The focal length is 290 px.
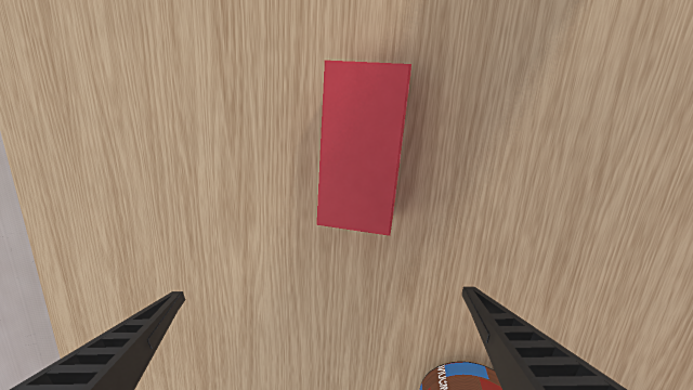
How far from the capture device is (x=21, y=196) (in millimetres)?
286

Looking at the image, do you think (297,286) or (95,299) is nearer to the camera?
(297,286)

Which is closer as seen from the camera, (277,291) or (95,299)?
(277,291)

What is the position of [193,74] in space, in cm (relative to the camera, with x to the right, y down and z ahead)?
(-11.5, -9.0, 21.7)

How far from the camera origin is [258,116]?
216 mm

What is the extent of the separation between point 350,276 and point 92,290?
0.902 feet

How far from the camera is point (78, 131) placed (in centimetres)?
25.2

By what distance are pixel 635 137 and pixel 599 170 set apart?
0.082ft

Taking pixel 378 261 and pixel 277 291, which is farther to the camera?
pixel 277 291

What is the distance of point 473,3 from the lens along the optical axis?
0.171 meters

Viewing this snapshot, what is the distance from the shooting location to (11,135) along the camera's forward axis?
26.9 cm

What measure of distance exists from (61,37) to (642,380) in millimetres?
510

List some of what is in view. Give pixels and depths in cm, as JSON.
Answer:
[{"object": "block", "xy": [361, 144], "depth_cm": 16.7}]

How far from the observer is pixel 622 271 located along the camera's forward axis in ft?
0.629

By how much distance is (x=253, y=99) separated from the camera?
213 mm

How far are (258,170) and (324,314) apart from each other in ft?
0.437

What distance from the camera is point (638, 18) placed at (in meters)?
0.158

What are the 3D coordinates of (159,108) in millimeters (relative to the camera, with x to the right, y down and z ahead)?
(-148, -68, 231)
